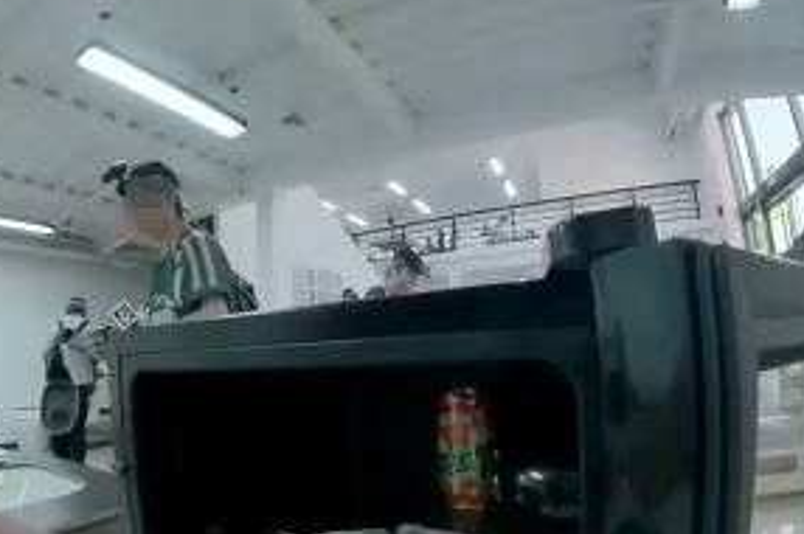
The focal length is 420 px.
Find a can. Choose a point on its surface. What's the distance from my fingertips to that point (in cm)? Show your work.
Where the fingertips would meet: at (364, 510), depth ≈ 10.7 cm
Can: at (456, 428), depth ≈ 37.4 cm
Forward = object depth − fingertip depth = 37.4 − 10.7 = 26.7 cm
Right of the fingertips ≈ 6.7 cm
Down from the fingertips ≈ 5.3 cm
Total distance = √(forward² + right² + down²) = √(26.7² + 6.7² + 5.3²) = 28.0 cm
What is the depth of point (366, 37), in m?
2.40
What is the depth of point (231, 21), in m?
2.11
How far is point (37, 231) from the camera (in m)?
4.20
